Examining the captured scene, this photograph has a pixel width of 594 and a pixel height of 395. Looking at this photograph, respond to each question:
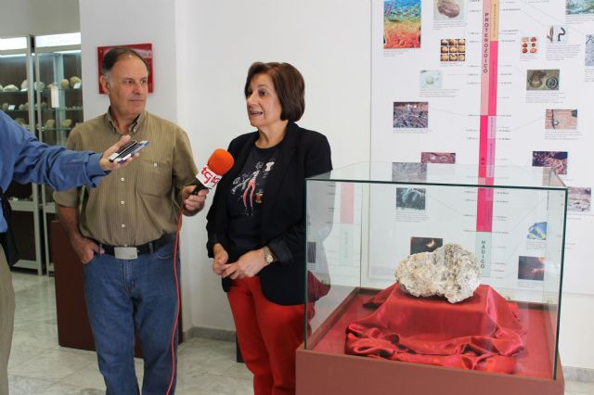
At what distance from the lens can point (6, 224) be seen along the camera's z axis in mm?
2031

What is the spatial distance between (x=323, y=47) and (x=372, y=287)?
223 centimetres

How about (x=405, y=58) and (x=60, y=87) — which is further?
(x=60, y=87)

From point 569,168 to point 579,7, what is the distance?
87 cm

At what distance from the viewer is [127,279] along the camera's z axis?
97.0 inches

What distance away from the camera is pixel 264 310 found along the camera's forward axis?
2104 millimetres

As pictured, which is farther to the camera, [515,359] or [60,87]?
[60,87]

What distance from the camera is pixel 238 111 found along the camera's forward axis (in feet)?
12.7

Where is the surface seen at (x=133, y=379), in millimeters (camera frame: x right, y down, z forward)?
(-726, 808, 2598)

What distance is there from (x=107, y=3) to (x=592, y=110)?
10.2 ft

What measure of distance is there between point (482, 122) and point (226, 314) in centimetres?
214

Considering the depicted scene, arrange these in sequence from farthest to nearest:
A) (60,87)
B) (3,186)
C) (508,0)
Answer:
(60,87), (508,0), (3,186)

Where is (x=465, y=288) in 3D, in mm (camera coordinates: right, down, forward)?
(454, 246, 1579)

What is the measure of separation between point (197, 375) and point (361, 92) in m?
2.01

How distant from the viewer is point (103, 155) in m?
2.02

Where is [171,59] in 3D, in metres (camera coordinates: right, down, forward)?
(-0.83, -0.91, 3.87)

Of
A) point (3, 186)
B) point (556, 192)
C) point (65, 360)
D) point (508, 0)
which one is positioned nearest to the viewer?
point (556, 192)

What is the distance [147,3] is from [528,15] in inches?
93.2

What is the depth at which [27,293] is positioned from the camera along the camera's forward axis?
5.55 meters

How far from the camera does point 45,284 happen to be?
589 cm

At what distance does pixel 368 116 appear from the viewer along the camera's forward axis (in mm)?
3580

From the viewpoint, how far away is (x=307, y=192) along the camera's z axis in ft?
5.44
